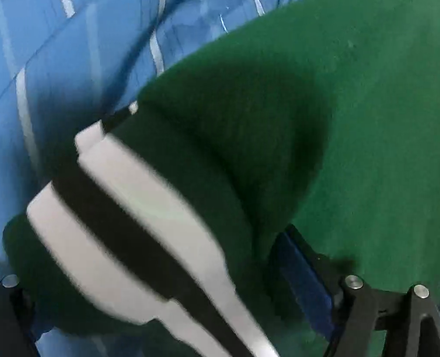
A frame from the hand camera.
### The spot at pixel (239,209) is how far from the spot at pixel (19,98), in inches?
about 3.4 inches

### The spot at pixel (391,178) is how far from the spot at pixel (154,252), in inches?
about 4.7 inches

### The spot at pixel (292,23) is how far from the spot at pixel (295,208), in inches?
about 2.8 inches

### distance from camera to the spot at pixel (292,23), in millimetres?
about 88 millimetres

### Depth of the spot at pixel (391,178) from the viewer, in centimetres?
about 11.7 centimetres

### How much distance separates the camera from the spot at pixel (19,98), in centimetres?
about 7.1 centimetres

